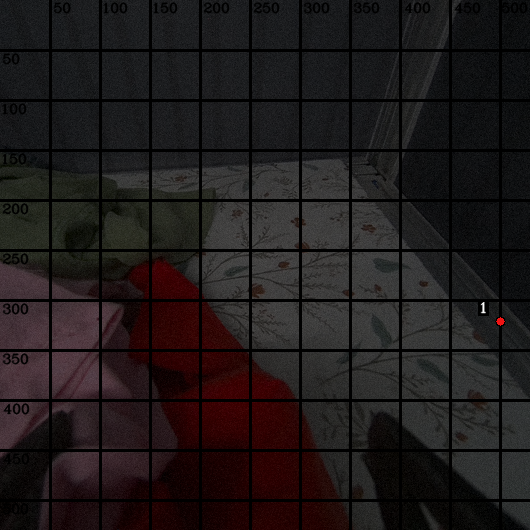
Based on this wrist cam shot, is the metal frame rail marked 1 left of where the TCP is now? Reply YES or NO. NO
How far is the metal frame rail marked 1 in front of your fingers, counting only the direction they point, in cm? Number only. 14.6
